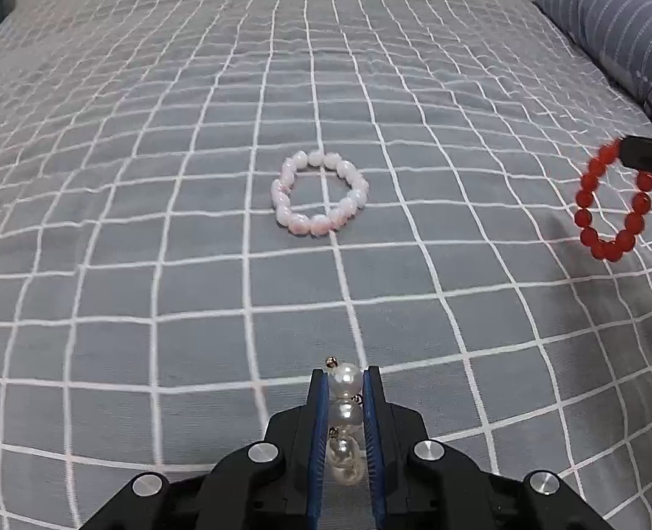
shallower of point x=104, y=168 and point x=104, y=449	point x=104, y=449
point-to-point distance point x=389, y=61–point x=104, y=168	13 inches
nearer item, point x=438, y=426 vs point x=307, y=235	point x=438, y=426
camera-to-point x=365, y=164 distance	10 inches
